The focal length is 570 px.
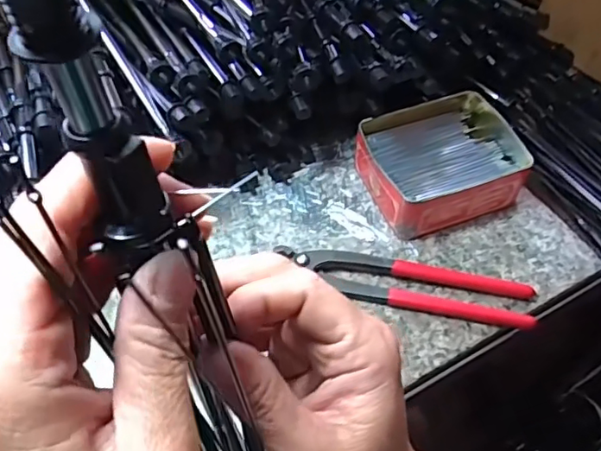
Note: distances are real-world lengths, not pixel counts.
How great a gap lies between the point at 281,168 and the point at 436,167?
0.133m

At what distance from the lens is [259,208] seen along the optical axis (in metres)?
0.489

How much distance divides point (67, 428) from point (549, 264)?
40.9 centimetres

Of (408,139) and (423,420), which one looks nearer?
(408,139)

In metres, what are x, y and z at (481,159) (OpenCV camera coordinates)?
(0.158, -0.058, 0.497)

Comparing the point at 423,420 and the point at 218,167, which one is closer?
the point at 218,167

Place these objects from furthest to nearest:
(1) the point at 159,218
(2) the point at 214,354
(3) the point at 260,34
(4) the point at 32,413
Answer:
(3) the point at 260,34
(2) the point at 214,354
(1) the point at 159,218
(4) the point at 32,413

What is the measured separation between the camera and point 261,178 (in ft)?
1.658

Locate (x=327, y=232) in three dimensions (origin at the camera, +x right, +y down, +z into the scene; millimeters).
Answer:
(22, 6, 473)

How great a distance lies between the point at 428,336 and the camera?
41.8 centimetres

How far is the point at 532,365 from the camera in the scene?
98.0 cm

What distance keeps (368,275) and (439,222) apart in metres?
0.076

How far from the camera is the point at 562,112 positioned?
22.12 inches

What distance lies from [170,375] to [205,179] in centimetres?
35.0

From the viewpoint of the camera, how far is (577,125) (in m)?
0.548

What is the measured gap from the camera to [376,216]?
1.581 ft

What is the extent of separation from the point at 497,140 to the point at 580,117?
122mm

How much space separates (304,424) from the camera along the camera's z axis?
20.1 centimetres

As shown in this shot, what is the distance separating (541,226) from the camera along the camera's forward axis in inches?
18.76

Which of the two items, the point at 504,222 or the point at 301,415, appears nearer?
the point at 301,415

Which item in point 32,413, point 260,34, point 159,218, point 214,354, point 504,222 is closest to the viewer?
point 32,413

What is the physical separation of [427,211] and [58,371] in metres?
0.357

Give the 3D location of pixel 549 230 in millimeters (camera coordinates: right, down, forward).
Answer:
(207, 4, 474)
